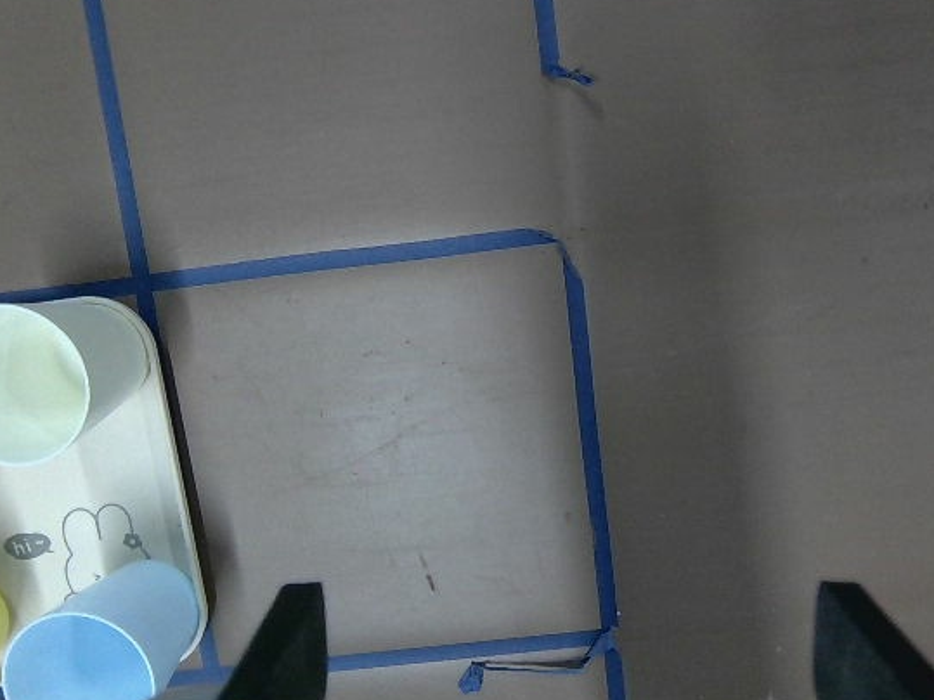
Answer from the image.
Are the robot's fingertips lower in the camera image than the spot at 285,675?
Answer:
no
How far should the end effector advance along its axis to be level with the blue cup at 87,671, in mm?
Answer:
265 mm
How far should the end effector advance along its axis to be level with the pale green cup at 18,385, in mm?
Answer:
293 mm
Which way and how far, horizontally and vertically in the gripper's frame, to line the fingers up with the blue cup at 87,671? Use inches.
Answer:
left 9.9 in and down 6.9 in
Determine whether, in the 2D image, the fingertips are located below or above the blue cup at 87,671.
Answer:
above
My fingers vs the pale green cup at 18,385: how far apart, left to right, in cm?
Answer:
left 29.7 cm
